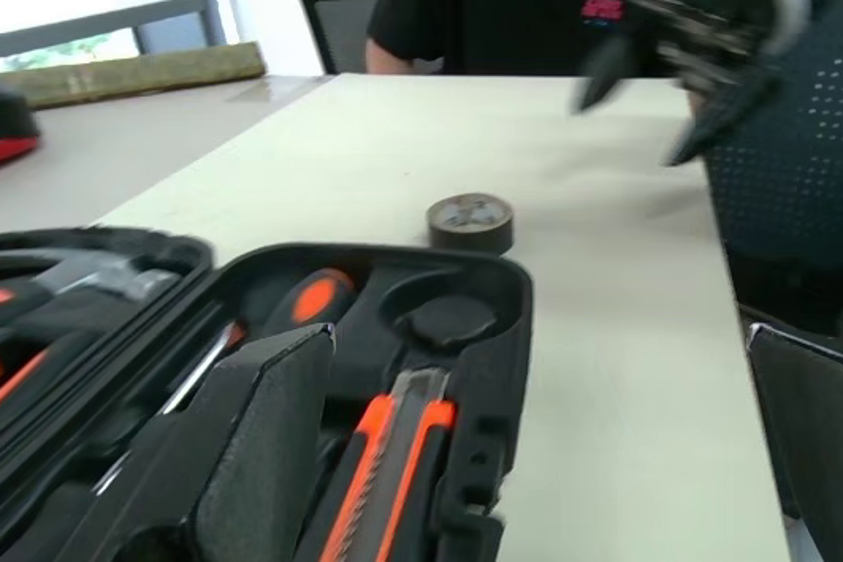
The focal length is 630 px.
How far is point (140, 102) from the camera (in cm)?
62.3
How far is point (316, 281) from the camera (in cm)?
26.8
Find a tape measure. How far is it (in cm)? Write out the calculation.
Pixel: (469, 220)
Endpoints: (428, 224), (512, 224)
Size in the image = 512 - 428 = 84 px
True size ≈ 4.5 cm
Distance from the camera = focal length × true size / size in the image = 630 × 4.5 / 84 = 33.8 cm
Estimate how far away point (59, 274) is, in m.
0.279
